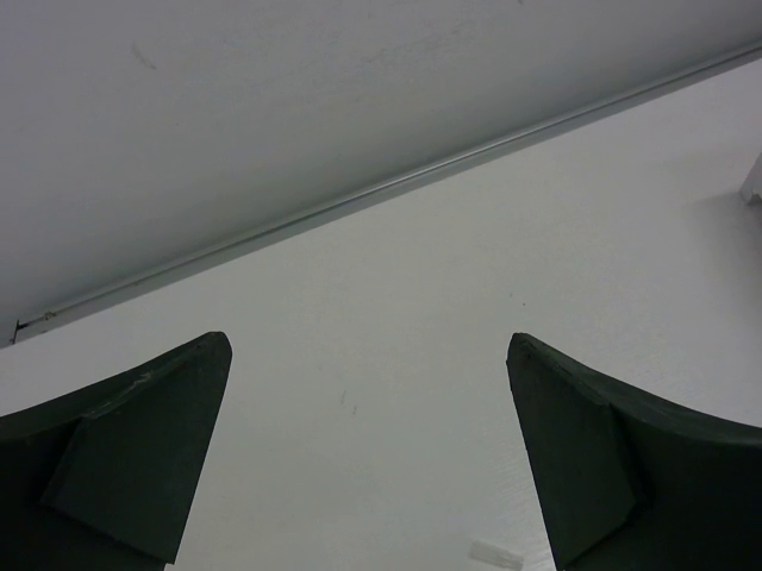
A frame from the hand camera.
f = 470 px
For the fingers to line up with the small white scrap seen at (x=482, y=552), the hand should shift seven centimetres to the right.
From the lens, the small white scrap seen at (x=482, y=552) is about thirty-one centimetres away.
